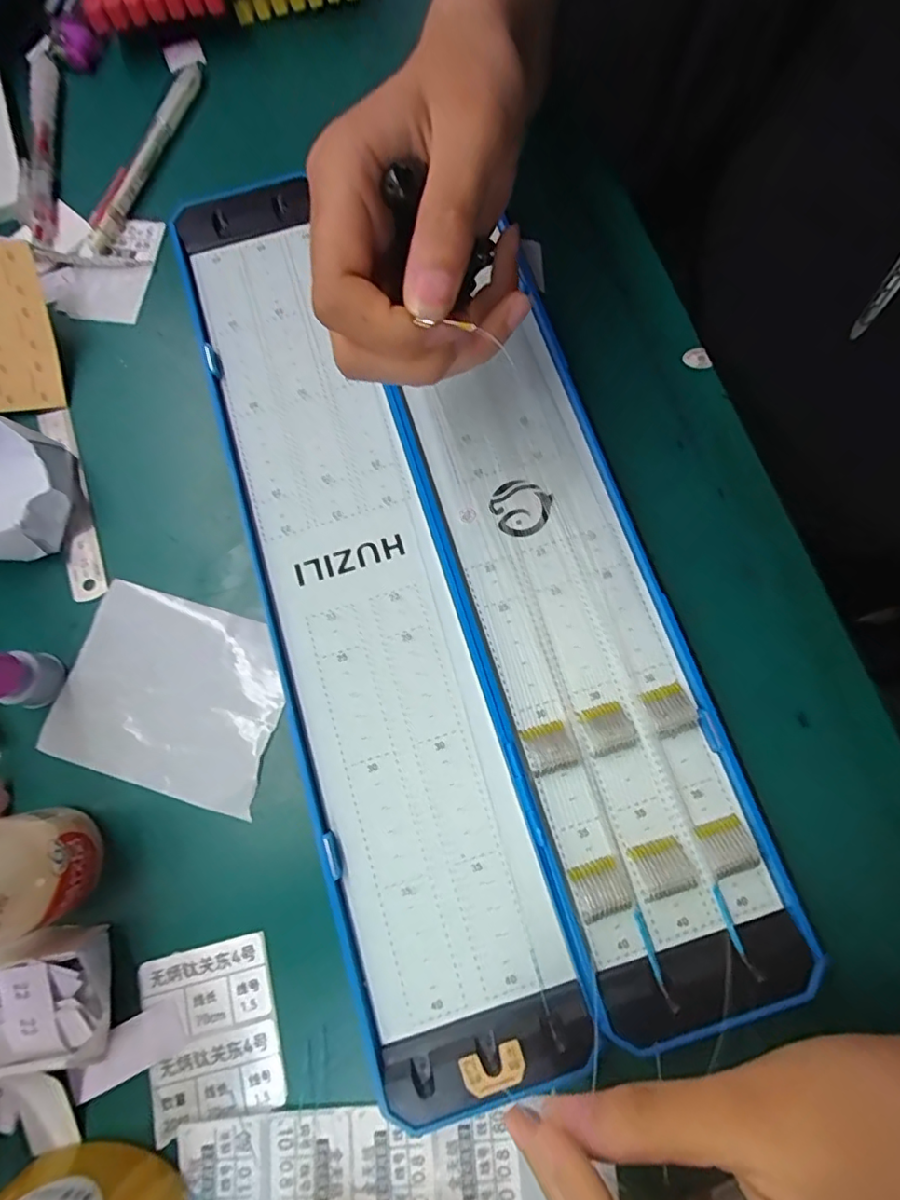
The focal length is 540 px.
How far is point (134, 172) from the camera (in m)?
0.307
